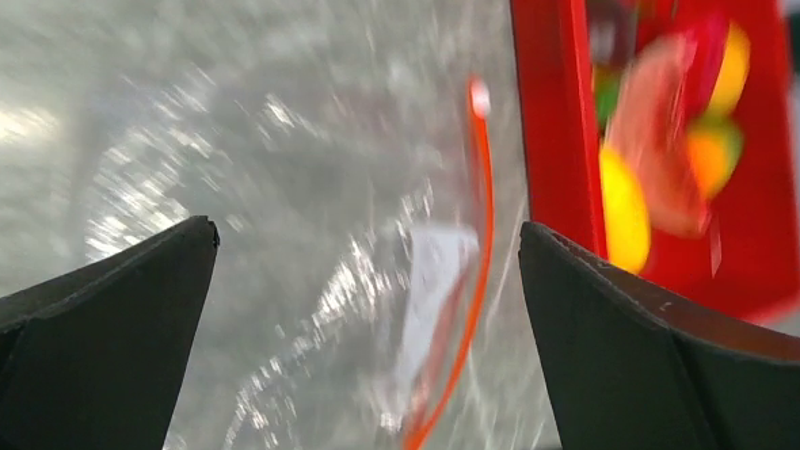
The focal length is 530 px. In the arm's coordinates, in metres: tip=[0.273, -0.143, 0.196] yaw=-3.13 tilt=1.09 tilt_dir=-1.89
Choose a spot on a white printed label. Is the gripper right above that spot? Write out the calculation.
White printed label: pixel (445, 247)
Going straight down, the gripper lands at: (212, 229)
Error right in the image: about 0.116 m
Error up in the image: about -0.009 m
Image right, in the arm's axes = (cos(yaw), sin(yaw)) = (cos(-3.13), sin(-3.13)) = (-1.000, -0.012)
Image up, in the arm's axes = (-sin(yaw), cos(yaw)) = (0.012, -1.000)
Move = error right * image right + error up * image up = 0.116 * (-1.000, -0.012) + (-0.009) * (0.012, -1.000) = (-0.116, 0.008) m
Target = tip + move = (0.273, -0.143) + (-0.116, 0.008) = (0.157, -0.135) m
Distance to move = sqrt((-0.116)^2 + 0.008^2) = 0.116 m
Lined up (within 0.02 m)? 0.116 >= 0.02, so no
